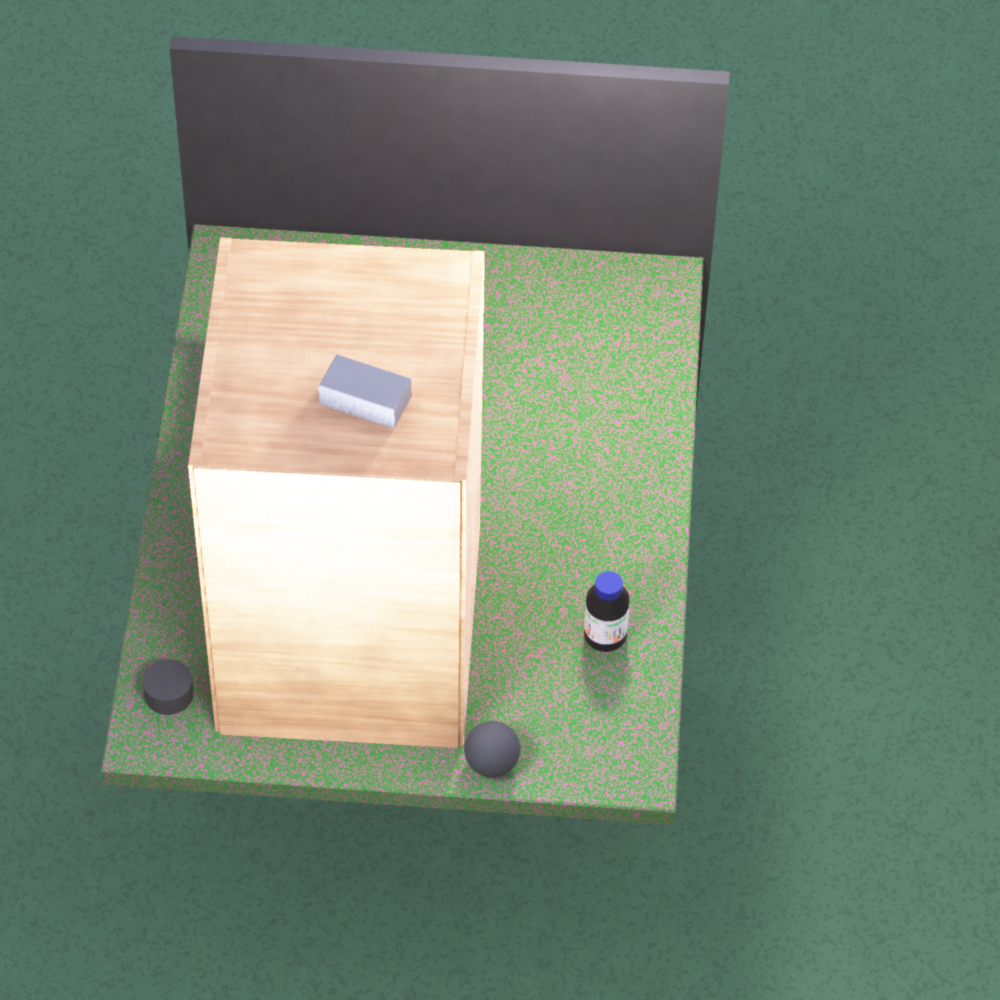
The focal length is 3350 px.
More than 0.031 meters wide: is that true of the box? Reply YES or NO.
YES
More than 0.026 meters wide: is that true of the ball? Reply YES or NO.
YES
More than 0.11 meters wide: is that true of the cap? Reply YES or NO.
NO
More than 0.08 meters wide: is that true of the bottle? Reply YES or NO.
NO
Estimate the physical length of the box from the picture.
0.09 meters
